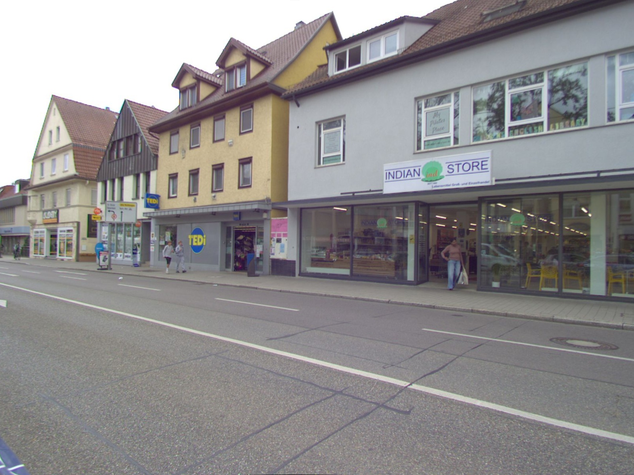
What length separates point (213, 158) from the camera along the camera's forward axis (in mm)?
21500

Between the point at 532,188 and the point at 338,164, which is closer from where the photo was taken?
the point at 532,188

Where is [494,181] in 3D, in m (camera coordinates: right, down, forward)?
(5.07, -1.56, 11.62)

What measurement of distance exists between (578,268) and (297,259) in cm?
1013

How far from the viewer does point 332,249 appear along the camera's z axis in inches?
770

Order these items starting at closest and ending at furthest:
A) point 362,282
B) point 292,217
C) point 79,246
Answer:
point 362,282 < point 292,217 < point 79,246

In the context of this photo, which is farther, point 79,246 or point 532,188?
point 79,246

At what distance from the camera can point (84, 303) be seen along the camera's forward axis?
30.5ft

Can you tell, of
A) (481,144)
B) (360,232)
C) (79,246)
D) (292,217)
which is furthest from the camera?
(79,246)

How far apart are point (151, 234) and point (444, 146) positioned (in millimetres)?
19155

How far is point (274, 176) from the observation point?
61.7 ft

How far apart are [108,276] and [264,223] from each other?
822 centimetres

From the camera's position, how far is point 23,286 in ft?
42.7

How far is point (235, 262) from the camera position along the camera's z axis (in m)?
21.8

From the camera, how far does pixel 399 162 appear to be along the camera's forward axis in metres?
13.4

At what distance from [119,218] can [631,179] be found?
23.3 meters

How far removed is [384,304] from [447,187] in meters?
4.38

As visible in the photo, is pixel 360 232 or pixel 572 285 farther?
pixel 360 232

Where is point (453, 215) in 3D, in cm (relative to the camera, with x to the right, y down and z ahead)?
(730, -117, 2167)

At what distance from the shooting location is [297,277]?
17319 millimetres

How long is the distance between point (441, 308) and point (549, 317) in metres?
2.26

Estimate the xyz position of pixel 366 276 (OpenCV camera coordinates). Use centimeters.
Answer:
(203, 159, 1657)

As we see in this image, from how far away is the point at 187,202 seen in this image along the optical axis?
75.0 ft
